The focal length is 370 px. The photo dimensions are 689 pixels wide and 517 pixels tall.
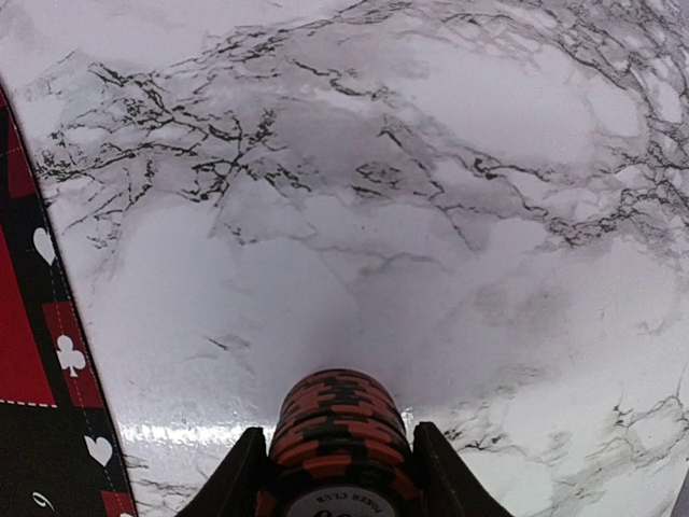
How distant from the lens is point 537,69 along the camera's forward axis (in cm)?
11.4

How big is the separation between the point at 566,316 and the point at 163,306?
146 millimetres

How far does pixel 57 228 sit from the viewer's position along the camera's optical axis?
111mm

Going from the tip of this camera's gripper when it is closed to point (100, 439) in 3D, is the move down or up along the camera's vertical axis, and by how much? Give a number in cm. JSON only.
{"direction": "down", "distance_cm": 2.1}

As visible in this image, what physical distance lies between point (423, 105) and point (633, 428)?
7.04 inches

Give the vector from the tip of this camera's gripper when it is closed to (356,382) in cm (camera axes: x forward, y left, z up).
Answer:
(2.0, -0.6, 1.2)

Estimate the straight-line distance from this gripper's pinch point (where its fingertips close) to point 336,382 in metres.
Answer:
0.021

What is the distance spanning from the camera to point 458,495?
60mm

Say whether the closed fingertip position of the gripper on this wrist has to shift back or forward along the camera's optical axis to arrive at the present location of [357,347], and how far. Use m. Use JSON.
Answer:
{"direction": "forward", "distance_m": 0.025}

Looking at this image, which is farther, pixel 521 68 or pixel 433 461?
pixel 521 68

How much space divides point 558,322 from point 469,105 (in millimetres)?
86

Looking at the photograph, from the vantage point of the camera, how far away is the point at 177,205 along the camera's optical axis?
0.113m

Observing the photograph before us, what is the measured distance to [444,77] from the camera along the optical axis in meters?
0.114

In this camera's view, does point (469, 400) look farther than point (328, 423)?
Yes

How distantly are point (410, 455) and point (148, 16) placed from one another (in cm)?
16.6

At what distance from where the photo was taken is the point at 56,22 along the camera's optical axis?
0.343 feet

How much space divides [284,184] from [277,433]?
2.90 inches

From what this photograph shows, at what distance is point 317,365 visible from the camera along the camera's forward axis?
118 millimetres

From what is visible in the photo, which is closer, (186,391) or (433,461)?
(433,461)

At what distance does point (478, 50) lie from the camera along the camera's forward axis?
11.3 cm

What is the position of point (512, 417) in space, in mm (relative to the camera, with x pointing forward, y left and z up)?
(123, -68, -62)

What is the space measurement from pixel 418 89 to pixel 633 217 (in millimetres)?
105

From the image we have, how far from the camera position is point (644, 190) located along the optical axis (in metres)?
0.120

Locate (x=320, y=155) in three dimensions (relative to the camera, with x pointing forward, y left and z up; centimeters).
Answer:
(11.4, 0.5, 3.1)

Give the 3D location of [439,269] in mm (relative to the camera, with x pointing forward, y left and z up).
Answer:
(118, -34, -4)
